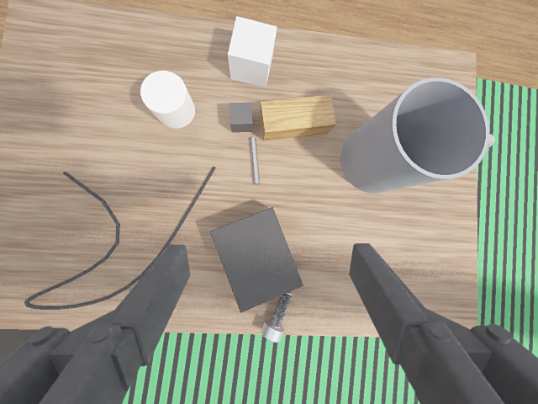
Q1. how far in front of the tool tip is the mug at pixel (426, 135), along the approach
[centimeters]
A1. Roughly 16.1 cm

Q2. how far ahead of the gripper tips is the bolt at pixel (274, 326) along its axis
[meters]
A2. Roughly 0.088 m

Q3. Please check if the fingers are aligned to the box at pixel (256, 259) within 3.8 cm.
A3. No

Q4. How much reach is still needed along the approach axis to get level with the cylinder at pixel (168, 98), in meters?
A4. Roughly 0.159 m

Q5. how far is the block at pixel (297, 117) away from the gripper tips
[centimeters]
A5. Roughly 18.7 cm

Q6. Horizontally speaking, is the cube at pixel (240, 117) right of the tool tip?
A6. No

